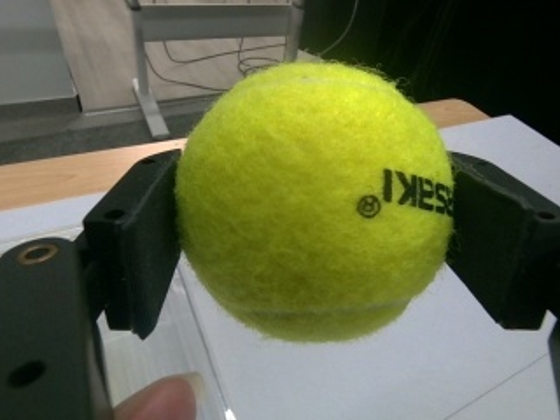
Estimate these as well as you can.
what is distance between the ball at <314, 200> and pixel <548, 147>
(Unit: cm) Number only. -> 64
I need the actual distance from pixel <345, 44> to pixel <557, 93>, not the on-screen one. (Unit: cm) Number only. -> 109
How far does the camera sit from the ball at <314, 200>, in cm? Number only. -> 8
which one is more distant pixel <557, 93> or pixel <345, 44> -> pixel <345, 44>
